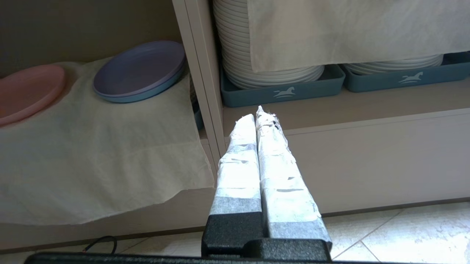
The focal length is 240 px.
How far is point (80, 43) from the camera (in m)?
0.62
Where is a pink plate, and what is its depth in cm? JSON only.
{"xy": [31, 87], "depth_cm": 53.3}
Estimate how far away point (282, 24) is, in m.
0.39
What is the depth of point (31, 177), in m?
0.45
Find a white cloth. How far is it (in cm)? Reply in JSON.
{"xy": [100, 157], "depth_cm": 44.0}
